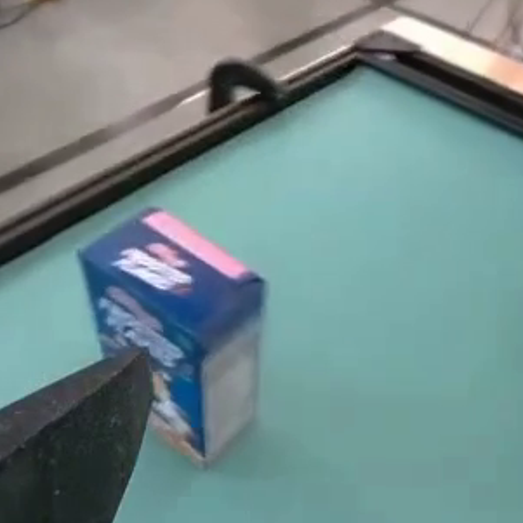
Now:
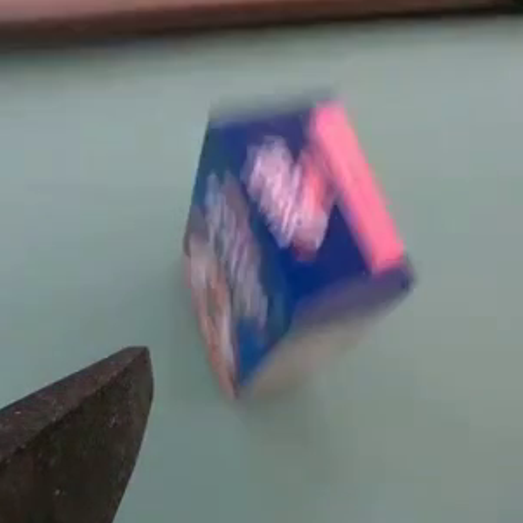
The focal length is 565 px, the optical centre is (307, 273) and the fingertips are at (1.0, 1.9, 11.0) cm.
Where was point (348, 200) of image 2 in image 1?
[192, 249]
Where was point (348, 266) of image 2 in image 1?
[218, 286]
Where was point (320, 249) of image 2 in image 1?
[192, 283]
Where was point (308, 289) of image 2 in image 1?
[200, 315]
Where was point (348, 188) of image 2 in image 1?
[190, 245]
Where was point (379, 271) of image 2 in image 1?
[241, 280]
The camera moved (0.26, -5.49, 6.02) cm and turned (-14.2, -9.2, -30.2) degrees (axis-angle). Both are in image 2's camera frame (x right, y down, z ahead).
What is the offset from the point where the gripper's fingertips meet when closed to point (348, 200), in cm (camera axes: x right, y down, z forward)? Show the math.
Match in image 1: (192, 249)
Lens distortion: small
Without the rotation = (192, 249) rotated by (14.2, 9.2, 30.2) degrees = (343, 78)
Disparity in y = 78 - 200 = -122 px
Pixels from centre = 78 - 273 = -195 px
Depth = (focal length × move down - pixels from centre × move ahead) / disparity = (565 × (-5.49) - (-195) × 6.02) / (-122) = (-3101.85 - (-1173.9)) / (-122) = -1927.95 / (-122) = 15.8 cm
Right of the camera = (x - centre x) × depth / focal length = (348 - 307) × 15.8 / 565 = 1.1 cm
Down from the camera = (y - centre y) × depth / focal length = (200 - 273) × 15.8 / 565 = -2.0 cm
Offset = (right, down, depth) - fingertips = (1.1, -2.0, 15.8) - (1.0, 1.9, 11.0) = (0.1, -3.9, 4.8) cm
Would closing now pinch that exact spot? no
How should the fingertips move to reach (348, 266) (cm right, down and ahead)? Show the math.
Match in image 1: (218, 286)
Lens distortion: small
Without the rotation = (218, 286) rotated by (14.2, 9.2, 30.2) degrees = (347, 126)
Disparity in y = 126 - 266 = -140 px
Pixels from centre = 126 - 273 = -147 px
Depth = (focal length × move down - pixels from centre × move ahead) / disparity = (565 × (-5.49) - (-147) × 6.02) / (-140) = (-3101.85 - (-884.94)) / (-140) = -2216.91 / (-140) = 15.8 cm
Right of the camera = (x - centre x) × depth / focal length = (348 - 307) × 15.8 / 565 = 1.1 cm
Down from the camera = (y - centre y) × depth / focal length = (266 - 273) × 15.8 / 565 = -0.2 cm
Offset = (right, down, depth) - fingertips = (1.1, -0.2, 15.8) - (1.0, 1.9, 11.0) = (0.1, -2.1, 4.8) cm
Would closing now pinch that exact spot? no
